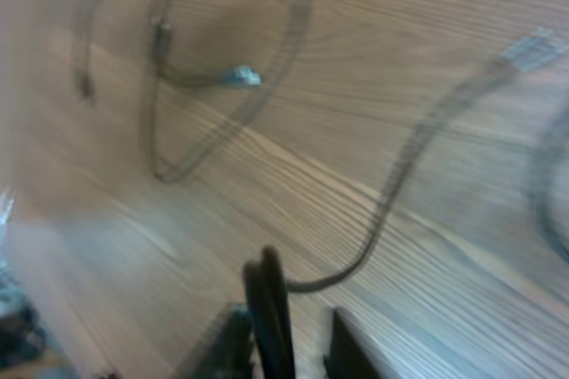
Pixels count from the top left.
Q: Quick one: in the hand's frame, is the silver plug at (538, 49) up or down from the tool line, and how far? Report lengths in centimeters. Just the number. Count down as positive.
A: -4.1
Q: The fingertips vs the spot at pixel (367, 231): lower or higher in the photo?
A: lower
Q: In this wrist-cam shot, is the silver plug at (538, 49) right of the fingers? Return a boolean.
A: true
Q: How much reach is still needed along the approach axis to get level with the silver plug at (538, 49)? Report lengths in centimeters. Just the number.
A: 19.6
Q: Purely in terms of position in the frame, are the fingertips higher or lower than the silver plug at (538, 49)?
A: lower
